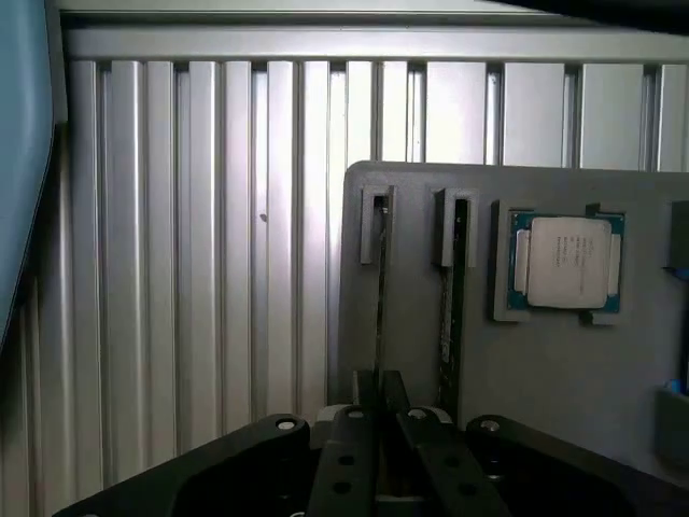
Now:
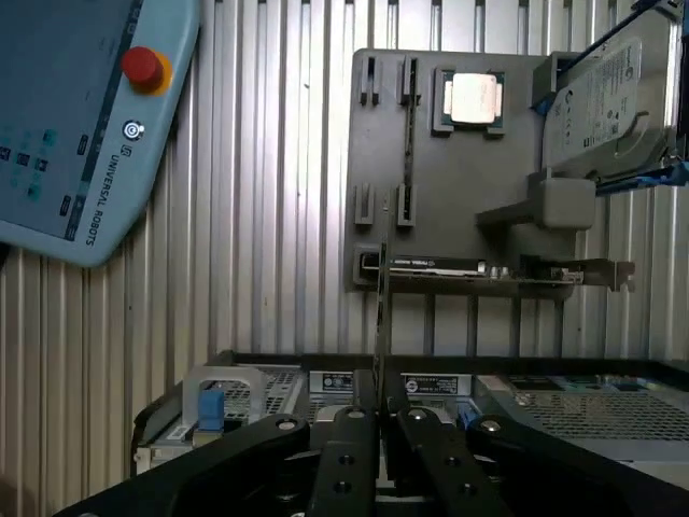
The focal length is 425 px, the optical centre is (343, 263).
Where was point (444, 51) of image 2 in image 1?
[510, 164]
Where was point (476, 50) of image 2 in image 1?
[567, 159]
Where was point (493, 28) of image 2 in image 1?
[599, 120]
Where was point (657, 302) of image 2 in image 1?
out of view
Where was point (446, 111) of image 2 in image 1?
[517, 286]
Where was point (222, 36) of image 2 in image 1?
[111, 131]
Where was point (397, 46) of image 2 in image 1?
[425, 152]
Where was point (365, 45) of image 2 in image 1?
[367, 152]
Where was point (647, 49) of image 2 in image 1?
out of view
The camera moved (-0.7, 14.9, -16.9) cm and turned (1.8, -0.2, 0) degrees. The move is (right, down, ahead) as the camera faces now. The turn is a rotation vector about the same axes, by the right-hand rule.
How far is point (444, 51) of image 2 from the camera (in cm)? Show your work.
Match in image 1: (510, 164)
Lens distortion: small
Corrected for the turn = (510, 164) rotated by (-1.8, 0.2, 0) degrees = (511, 178)
Shift in y = 178 − 51 = 127 px
Pixels from centre = 178 − 263 = -85 px
Depth = (focal length × move down − pixels from centre × move ahead) / shift = (425 × 14.9 − (-85) × (-16.9)) / 127 = (6332.5 − 1436.5) / 127 = 4896 / 127 = 38.6 cm
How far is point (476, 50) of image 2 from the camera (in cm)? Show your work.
Match in image 1: (567, 159)
Lens distortion: small
Corrected for the turn = (567, 159) rotated by (-1.8, 0.2, 0) degrees = (567, 173)
Shift in y = 173 − 50 = 123 px
Pixels from centre = 173 − 263 = -90 px
Depth = (focal length × move down − pixels from centre × move ahead) / shift = (425 × 14.9 − (-90) × (-16.9)) / 123 = (6332.5 − 1521) / 123 = 4811.5 / 123 = 39.1 cm
